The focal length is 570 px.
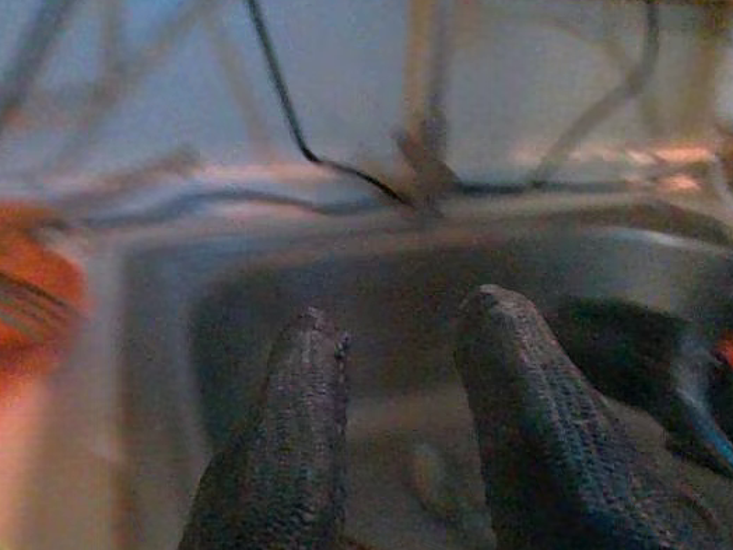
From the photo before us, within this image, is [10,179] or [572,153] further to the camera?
[572,153]

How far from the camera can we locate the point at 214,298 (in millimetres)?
378

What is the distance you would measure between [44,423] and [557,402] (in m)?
0.238

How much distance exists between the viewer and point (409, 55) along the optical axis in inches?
19.35

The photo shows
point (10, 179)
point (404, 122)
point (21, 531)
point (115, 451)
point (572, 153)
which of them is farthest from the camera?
point (572, 153)

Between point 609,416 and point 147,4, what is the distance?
433 millimetres

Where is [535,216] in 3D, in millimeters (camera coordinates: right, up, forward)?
(159, 54, 538)

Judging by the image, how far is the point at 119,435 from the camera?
0.230 metres

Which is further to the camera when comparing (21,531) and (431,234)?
(431,234)

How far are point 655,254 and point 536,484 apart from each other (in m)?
0.525

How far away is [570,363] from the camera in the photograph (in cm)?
7.6

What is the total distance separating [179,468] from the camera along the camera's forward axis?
0.214m

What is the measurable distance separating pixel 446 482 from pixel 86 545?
32.0cm

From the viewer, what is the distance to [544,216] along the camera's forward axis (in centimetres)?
54.0

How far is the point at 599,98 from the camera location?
0.601 metres

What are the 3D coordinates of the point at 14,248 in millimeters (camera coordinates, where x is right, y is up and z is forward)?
(-171, 13, 272)

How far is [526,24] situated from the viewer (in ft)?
1.749

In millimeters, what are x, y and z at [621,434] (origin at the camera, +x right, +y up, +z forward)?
(29, -18, 64)

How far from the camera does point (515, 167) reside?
59.9 centimetres

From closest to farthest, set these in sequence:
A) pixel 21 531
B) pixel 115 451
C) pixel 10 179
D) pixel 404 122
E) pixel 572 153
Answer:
pixel 21 531, pixel 115 451, pixel 10 179, pixel 404 122, pixel 572 153

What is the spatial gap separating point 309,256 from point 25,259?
207 millimetres

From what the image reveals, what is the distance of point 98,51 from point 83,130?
6.0 cm
